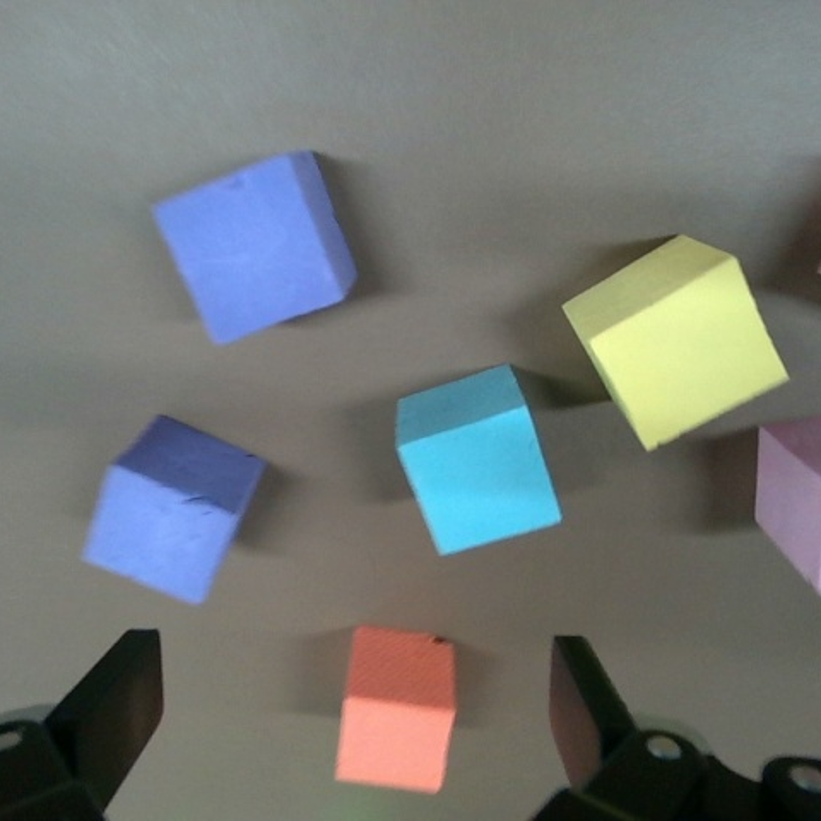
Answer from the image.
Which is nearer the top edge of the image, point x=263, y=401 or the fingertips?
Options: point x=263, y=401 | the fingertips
point x=263, y=401
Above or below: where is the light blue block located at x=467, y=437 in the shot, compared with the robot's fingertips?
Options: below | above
above
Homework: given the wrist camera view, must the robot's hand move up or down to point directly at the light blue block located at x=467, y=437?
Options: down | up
up
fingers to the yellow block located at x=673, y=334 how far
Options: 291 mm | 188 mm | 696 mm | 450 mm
188 mm
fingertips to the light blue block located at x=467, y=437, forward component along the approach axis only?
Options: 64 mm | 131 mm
131 mm
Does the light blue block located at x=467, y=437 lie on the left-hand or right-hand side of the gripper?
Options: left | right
right
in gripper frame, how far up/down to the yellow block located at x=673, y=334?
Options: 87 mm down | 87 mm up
87 mm up
